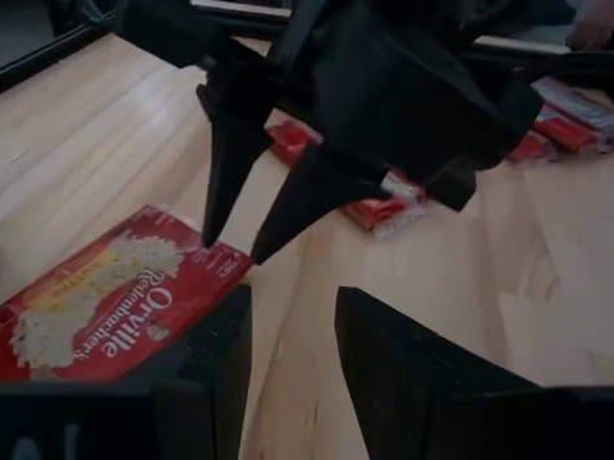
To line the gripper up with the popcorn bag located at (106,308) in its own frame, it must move 7 cm down.
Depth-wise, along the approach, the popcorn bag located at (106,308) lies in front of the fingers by 11 cm.
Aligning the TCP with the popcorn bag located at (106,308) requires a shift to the left.
